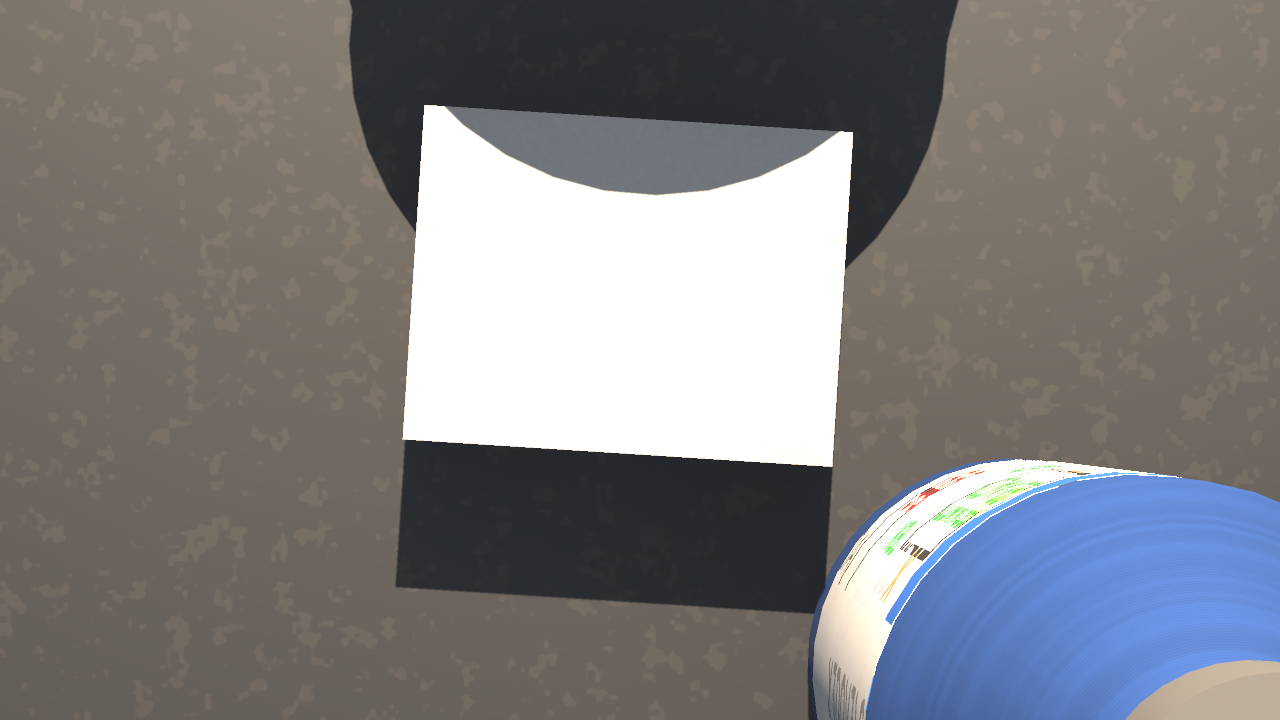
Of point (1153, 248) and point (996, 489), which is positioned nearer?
point (996, 489)

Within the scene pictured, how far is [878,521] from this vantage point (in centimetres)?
43.9

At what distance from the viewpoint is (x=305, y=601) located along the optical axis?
457 millimetres

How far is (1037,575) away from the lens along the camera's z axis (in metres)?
0.313

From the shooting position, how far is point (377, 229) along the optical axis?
0.458m

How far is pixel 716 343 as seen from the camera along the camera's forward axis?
1.409ft

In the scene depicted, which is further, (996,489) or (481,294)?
(481,294)

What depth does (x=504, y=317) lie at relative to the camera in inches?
16.91

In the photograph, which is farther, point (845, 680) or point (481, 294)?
point (481, 294)

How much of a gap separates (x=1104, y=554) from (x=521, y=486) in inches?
6.30

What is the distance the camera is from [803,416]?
42.9cm

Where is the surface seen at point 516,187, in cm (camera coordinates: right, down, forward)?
(-1.7, -2.4, 43.0)

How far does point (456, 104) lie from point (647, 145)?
0.041 m

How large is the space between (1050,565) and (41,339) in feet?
0.643

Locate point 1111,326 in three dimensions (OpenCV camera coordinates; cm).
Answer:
(7.0, -0.5, 45.8)

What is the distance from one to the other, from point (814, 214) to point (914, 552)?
0.075 meters

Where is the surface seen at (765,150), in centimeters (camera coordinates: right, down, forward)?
(1.7, -2.9, 43.0)

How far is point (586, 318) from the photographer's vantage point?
430 millimetres

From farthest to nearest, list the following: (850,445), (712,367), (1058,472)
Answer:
(850,445)
(712,367)
(1058,472)

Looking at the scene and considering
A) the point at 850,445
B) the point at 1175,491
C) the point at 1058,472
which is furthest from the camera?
the point at 850,445

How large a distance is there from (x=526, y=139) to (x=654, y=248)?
0.077 ft

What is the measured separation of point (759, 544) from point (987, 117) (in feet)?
0.236

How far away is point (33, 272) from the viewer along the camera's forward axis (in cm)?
45.8
